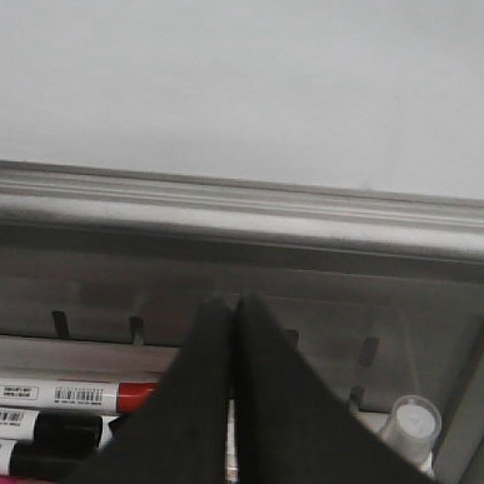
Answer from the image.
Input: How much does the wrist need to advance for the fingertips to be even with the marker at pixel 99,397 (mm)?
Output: 157 mm.
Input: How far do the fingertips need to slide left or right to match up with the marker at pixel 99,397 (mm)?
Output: 68 mm left.
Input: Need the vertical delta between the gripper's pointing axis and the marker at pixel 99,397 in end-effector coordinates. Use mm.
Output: 146 mm down.
